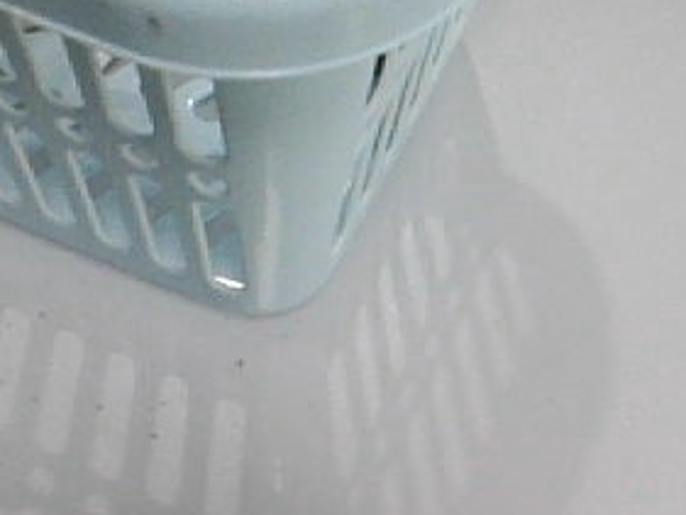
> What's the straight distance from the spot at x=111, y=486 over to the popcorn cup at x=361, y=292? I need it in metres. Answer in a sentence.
There isn't a popcorn cup in this view.
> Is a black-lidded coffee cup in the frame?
no
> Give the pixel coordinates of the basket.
x=301, y=37
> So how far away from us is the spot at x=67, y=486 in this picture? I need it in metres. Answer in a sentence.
From where the picture was taken, the spot at x=67, y=486 is about 0.365 m away.
